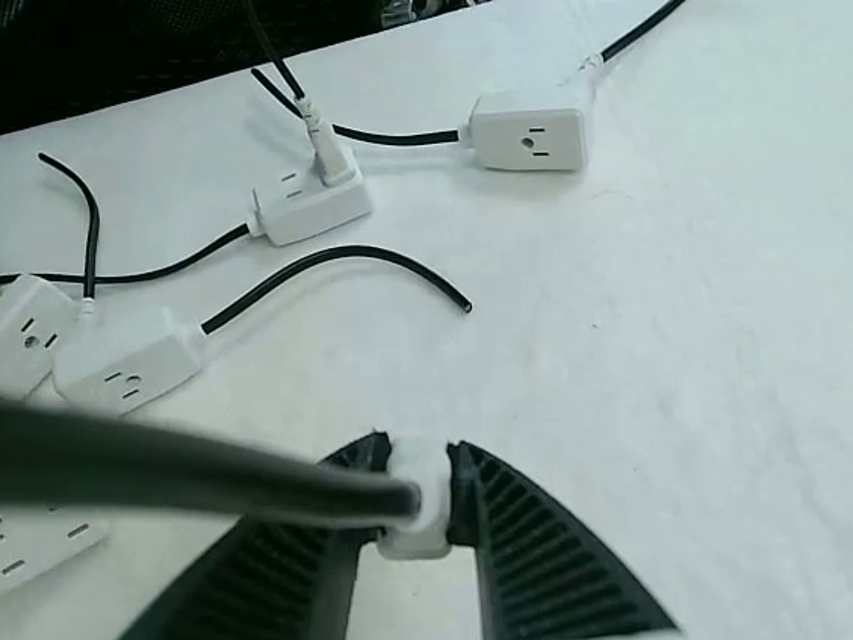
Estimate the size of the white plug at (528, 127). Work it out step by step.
Physical span ≈ 4.7 cm
Endpoints: (466, 127), (589, 127)
Apparent span = 589 - 466 = 123 px
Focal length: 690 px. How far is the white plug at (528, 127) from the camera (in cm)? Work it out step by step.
Depth = focal length * physical span / apparent span = 690 * 4.7 / 123 = 26.4 cm
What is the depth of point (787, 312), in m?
0.226
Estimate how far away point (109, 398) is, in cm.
26.6
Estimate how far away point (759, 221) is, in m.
0.245
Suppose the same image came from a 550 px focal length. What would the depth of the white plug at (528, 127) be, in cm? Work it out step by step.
Depth = focal length * physical span / apparent span = 550 * 4.7 / 123 = 21.0 cm
